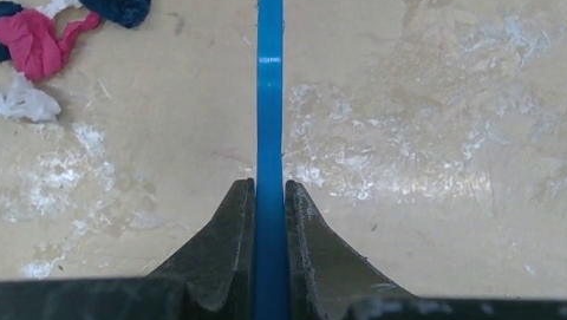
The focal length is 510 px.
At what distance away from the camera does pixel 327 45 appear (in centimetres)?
38.2

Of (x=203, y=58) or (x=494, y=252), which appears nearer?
(x=494, y=252)

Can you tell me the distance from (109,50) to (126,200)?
0.116 metres

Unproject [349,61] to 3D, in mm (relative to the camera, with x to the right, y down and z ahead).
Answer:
(49, -73, 380)

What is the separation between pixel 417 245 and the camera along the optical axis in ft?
1.186

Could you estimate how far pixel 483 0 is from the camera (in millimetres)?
383

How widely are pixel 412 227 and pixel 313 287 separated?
0.299m

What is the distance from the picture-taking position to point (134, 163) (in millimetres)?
376

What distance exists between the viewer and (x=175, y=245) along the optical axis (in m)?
0.367

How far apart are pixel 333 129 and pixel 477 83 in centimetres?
11.1

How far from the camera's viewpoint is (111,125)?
14.96 inches

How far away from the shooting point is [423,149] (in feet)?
1.213

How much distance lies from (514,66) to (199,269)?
1.160 feet

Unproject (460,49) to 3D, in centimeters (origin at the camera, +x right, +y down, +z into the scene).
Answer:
(13.1, -8.3, 37.8)

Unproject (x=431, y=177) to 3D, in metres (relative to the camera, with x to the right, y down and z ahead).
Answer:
(0.105, 0.012, 0.367)

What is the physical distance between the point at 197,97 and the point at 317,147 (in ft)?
0.315

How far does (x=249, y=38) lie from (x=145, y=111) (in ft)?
0.313

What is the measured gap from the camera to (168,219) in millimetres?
370

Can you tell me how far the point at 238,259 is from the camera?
0.091 m
